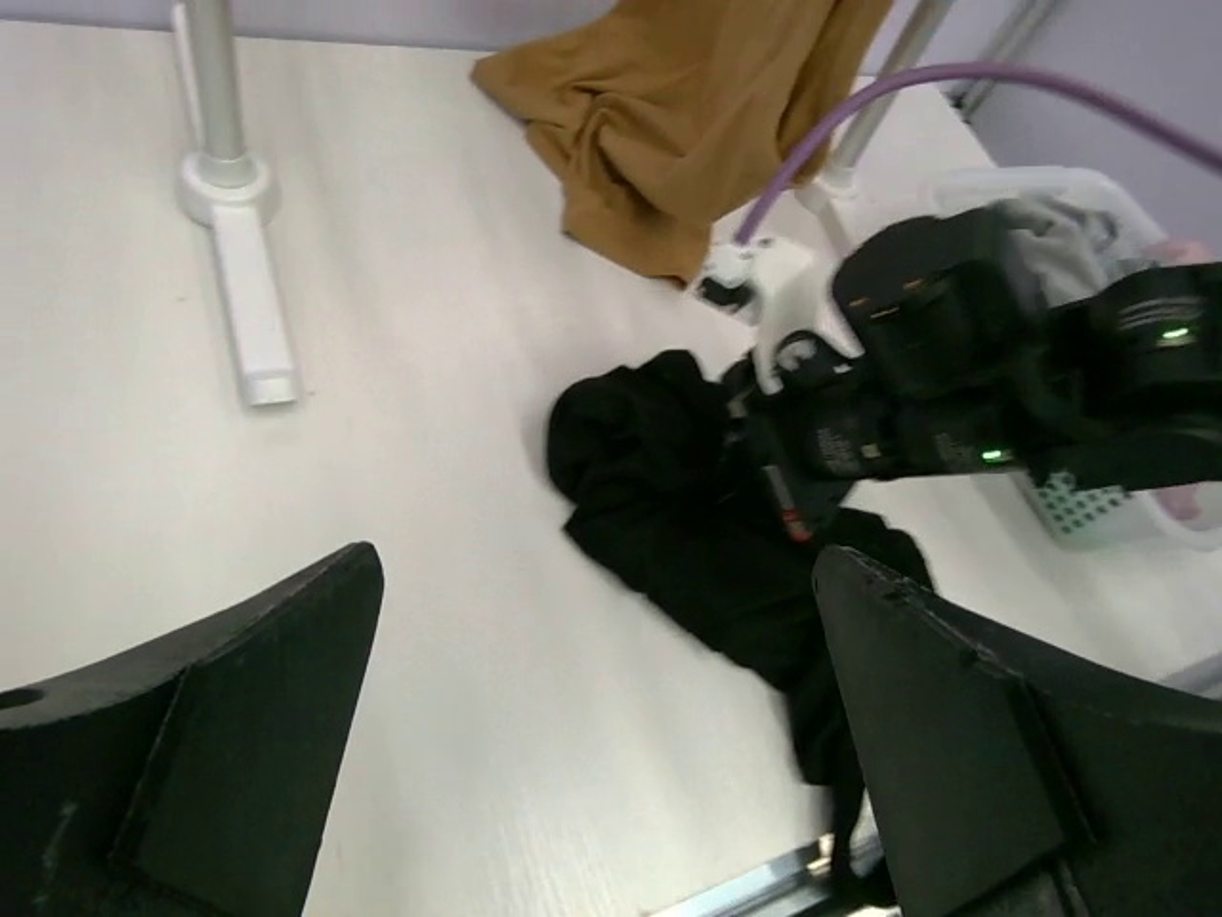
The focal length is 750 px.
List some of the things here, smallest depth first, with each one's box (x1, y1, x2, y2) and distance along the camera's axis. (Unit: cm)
1. white metal stand: [174, 0, 300, 405], 49.3 cm
2. brown cloth: [474, 0, 892, 281], 61.5 cm
3. white metal stand: [794, 0, 955, 254], 70.9 cm

